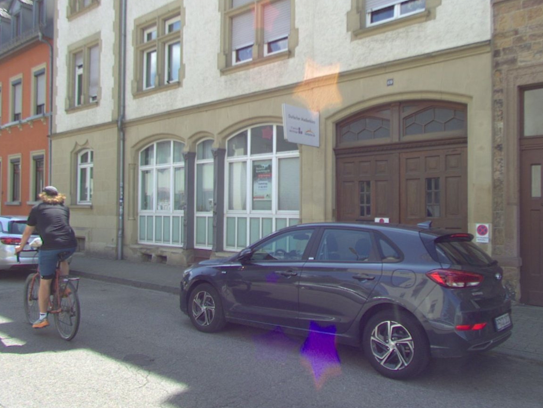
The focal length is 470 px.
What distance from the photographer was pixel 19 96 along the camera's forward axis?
65.3ft

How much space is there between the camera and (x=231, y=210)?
39.0ft

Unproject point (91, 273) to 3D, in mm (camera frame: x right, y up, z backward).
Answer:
(-4544, -1706, -11786)

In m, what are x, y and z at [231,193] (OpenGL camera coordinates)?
(-1.01, 0.25, -11.91)

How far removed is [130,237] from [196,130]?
416 centimetres

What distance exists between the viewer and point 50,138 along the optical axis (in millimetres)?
16932

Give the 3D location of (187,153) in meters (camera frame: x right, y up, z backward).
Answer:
(-2.28, 1.33, -12.51)

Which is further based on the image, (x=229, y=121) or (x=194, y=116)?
(x=194, y=116)

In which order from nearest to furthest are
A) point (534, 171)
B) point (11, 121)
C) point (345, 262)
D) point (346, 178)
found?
point (345, 262) < point (534, 171) < point (346, 178) < point (11, 121)

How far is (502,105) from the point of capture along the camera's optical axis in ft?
24.7

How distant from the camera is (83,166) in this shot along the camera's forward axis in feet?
53.0

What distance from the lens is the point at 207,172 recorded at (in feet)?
42.1

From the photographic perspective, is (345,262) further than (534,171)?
No

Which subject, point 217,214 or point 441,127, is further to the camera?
point 217,214

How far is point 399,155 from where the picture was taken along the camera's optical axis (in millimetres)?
8813

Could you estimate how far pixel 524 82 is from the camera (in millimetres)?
7368

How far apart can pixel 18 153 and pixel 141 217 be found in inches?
355

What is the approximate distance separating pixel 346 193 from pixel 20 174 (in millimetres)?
15493

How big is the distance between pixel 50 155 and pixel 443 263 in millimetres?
16216

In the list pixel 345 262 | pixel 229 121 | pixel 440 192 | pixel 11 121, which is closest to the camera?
pixel 345 262

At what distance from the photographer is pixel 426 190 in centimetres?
849

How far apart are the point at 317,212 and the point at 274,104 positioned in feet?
8.72

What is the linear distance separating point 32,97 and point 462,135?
17207 millimetres
